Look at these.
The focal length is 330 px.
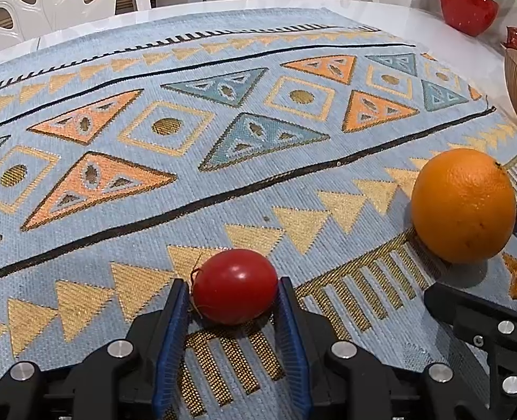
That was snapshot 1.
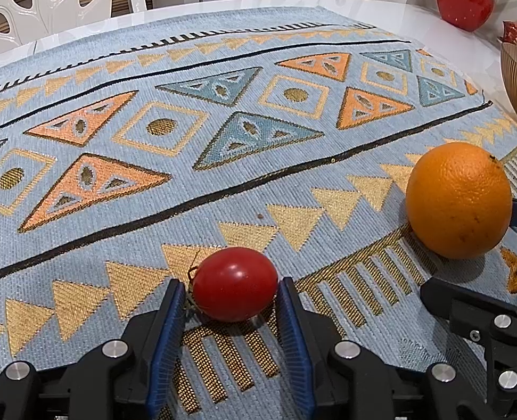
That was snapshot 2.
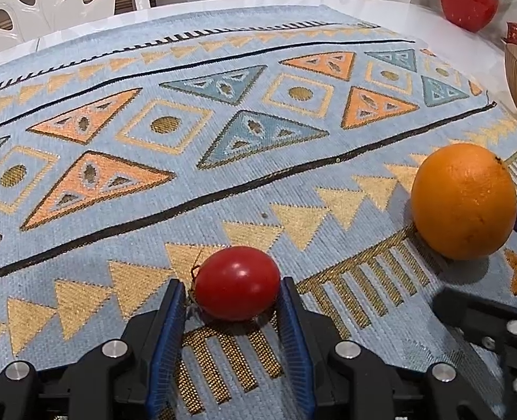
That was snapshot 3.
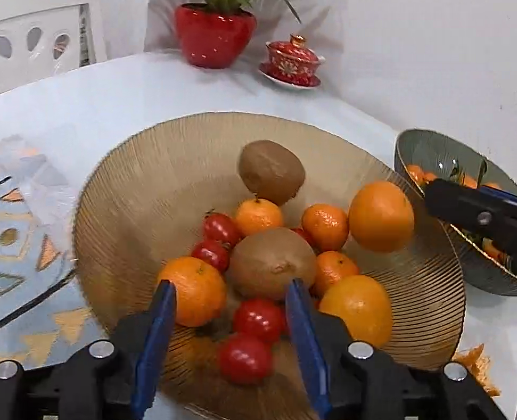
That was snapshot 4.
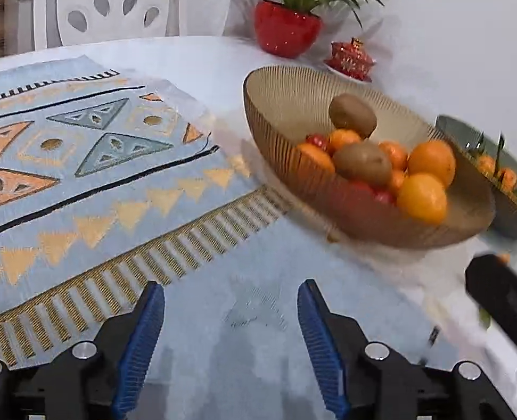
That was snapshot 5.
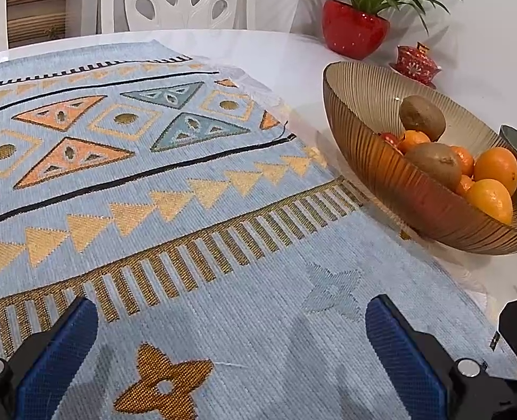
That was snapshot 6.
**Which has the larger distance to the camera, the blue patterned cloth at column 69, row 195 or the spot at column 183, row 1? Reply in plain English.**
The more distant is the spot at column 183, row 1.

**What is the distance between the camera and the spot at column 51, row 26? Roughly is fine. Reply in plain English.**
Around 121 centimeters.

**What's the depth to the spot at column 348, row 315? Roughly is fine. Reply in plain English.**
It's 16 centimeters away.

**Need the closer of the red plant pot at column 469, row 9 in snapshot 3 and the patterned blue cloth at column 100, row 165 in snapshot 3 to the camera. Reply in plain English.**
The patterned blue cloth, I think.

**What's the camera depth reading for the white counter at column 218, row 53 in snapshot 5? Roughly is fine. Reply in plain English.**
57 centimeters.

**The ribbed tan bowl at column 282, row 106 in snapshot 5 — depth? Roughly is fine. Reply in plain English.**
Somewhere near 35 centimeters.

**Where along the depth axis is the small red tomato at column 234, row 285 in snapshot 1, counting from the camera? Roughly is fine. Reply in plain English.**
Roughly 11 centimeters from the viewpoint.

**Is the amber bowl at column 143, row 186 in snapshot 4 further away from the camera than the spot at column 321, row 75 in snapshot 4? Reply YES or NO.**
NO

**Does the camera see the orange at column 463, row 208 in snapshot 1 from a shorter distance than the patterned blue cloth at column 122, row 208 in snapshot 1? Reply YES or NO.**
YES

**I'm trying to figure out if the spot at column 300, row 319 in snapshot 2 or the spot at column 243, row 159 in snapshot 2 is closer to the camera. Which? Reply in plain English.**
Pretty sure it's the spot at column 300, row 319 in snapshot 2.

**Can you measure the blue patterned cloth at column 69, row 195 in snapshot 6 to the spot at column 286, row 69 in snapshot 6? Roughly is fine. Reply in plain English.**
approx 39 centimeters

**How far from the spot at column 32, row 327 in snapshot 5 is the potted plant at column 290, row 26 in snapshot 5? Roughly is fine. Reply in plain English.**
Roughly 68 centimeters in a straight line.

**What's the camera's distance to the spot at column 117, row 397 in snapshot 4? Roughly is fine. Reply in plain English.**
I'd say 6 centimeters.

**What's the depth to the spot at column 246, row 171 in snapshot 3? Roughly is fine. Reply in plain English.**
Around 17 centimeters.

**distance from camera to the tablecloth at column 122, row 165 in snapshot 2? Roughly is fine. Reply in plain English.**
Looks like 17 centimeters.

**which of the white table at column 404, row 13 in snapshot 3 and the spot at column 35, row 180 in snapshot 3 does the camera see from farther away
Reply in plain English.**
The more distant is the white table at column 404, row 13 in snapshot 3.

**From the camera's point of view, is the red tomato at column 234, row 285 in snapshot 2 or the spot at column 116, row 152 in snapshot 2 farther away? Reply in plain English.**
Probably the spot at column 116, row 152 in snapshot 2.

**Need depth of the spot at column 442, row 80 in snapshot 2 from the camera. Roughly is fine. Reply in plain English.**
29 centimeters.

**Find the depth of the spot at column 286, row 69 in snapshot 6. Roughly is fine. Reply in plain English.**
47 centimeters, roughly.

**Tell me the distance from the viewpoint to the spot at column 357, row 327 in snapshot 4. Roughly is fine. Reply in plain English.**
Looks like 18 centimeters.

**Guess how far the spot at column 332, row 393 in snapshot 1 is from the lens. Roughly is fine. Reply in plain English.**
Estimated at 7 centimeters.

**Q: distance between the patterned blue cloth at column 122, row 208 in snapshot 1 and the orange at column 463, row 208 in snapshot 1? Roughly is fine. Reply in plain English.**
16 centimeters

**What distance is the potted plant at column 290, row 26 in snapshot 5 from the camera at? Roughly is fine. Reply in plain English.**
It's about 61 centimeters away.

